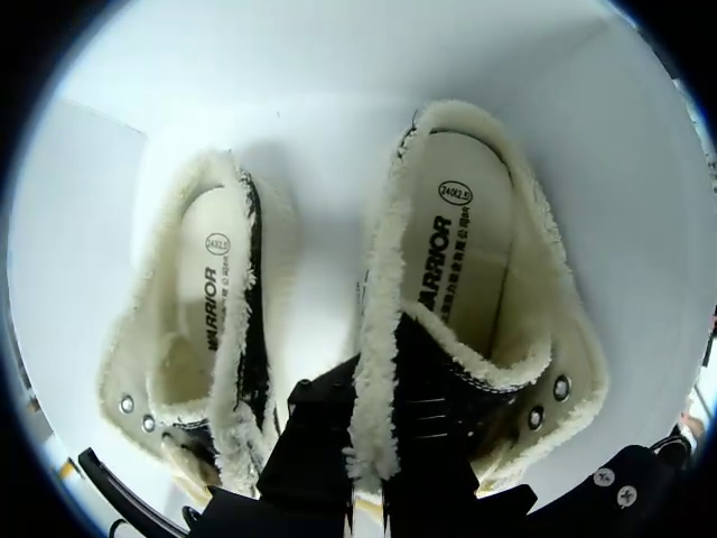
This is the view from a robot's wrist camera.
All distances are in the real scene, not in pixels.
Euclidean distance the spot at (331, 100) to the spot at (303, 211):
3 inches
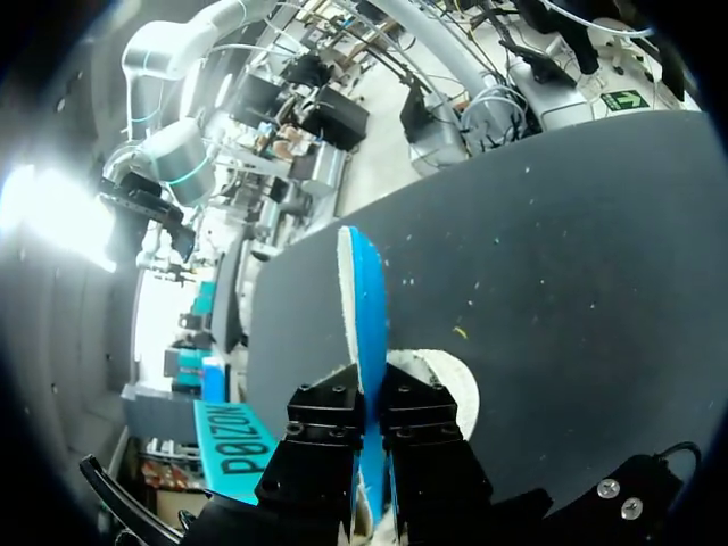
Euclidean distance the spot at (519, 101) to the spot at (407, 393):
40 inches
